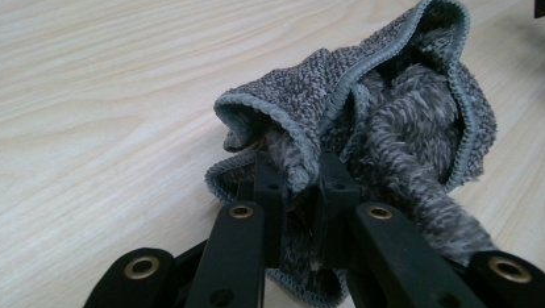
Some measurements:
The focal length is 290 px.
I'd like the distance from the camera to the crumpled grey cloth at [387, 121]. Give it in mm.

93 mm

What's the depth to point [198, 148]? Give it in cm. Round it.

15 cm

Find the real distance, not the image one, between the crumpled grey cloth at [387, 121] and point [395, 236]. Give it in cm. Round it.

4 cm

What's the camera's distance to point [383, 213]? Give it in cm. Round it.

7 cm

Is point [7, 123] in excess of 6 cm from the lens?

yep

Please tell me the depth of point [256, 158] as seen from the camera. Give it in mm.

93 mm

